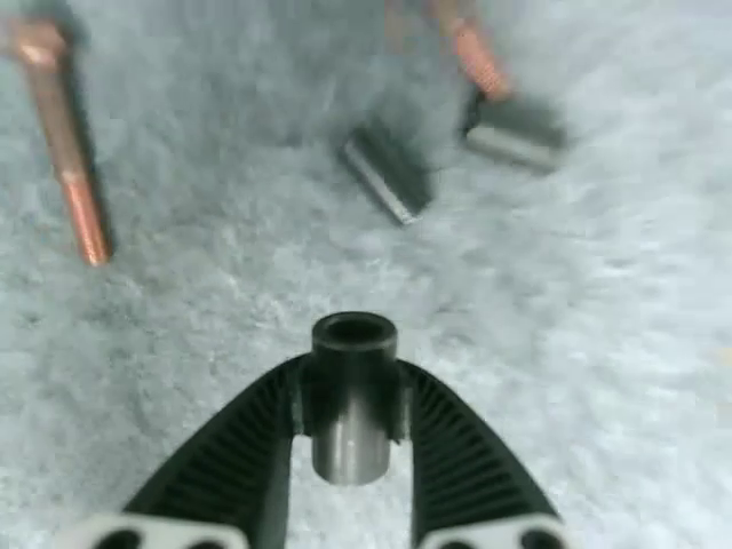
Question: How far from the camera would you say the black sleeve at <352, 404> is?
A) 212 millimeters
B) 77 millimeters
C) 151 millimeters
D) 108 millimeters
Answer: D

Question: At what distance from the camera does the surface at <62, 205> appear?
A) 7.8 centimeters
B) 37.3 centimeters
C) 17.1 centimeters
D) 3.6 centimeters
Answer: C

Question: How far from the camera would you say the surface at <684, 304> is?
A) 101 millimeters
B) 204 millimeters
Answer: B

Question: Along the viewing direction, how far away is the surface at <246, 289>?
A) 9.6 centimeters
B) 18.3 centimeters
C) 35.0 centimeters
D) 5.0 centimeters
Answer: B

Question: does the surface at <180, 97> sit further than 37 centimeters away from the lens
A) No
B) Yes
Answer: A

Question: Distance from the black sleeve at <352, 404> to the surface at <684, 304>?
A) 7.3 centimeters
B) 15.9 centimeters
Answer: B

